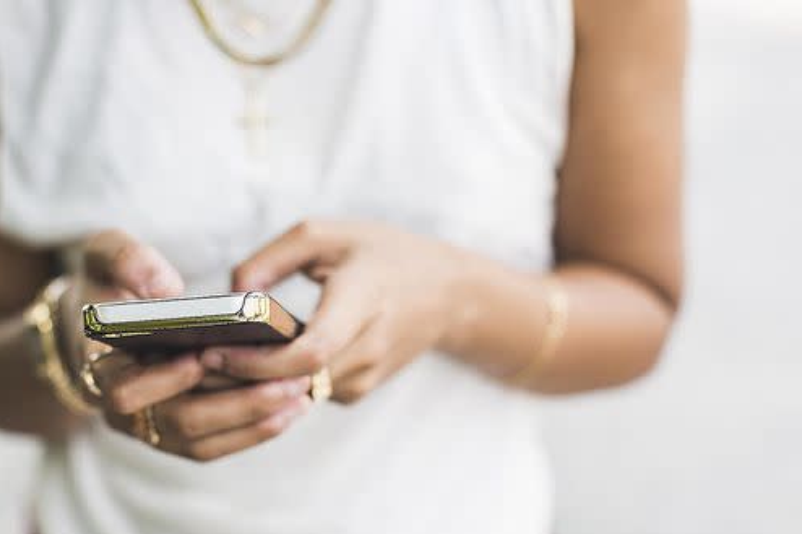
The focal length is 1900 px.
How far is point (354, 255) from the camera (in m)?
0.83
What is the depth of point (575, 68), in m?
0.91
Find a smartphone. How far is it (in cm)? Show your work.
Location: (190, 322)
Edge pixels: (85, 325), (299, 320)
Size in the image = sqrt((299 - 85)**2 + (325 - 320)**2) = 214 px
Actual size ~ 8.2 cm
Distance from the camera = focal length * actual size / size in the image = 1900 * 8.2 / 214 = 72.8 cm
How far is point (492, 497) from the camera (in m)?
0.97
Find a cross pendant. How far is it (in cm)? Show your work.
Location: (255, 119)
Edge pixels: (252, 78), (258, 159)
Size in the image = sqrt((258 - 252)**2 + (159 - 78)**2) = 81 px
Actual size ~ 4.0 cm
Distance from the camera = focal length * actual size / size in the image = 1900 * 4.0 / 81 = 93.8 cm
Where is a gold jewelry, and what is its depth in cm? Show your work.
Location: (52, 349)
Edge pixels: (41, 291), (70, 411)
Size in the image = sqrt((70 - 41)**2 + (411 - 291)**2) = 123 px
Actual size ~ 6.1 cm
Distance from the camera = focal length * actual size / size in the image = 1900 * 6.1 / 123 = 94.2 cm
